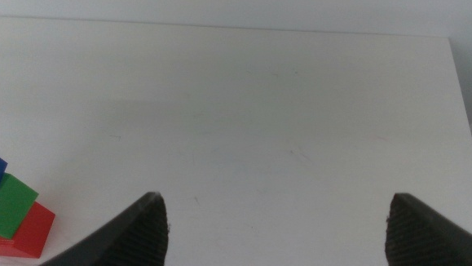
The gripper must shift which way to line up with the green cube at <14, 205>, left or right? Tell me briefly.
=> The green cube at <14, 205>? left.
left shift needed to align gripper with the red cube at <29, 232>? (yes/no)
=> Yes.
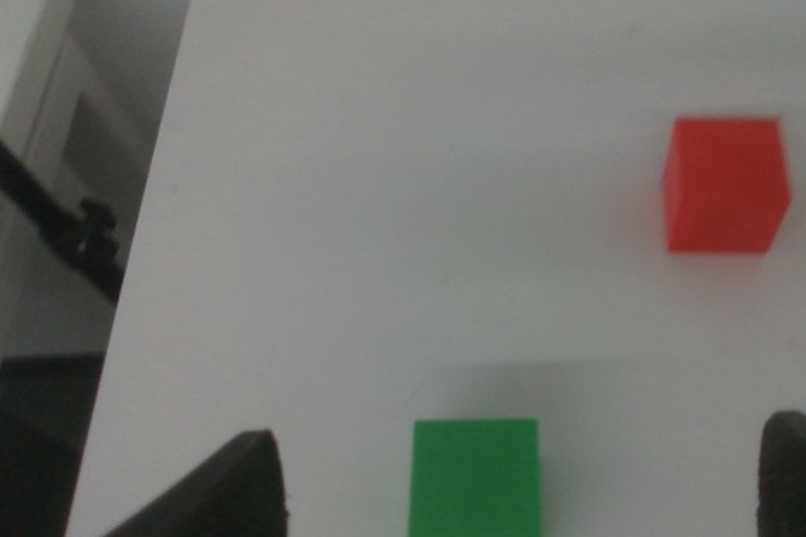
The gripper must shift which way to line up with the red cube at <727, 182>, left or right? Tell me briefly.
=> The red cube at <727, 182>? right.
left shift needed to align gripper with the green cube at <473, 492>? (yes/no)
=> Yes.
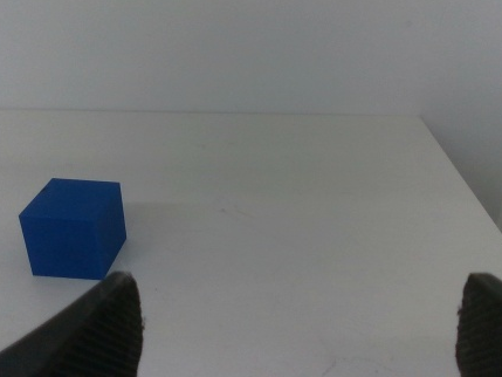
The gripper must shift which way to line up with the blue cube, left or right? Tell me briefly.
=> The blue cube? left.
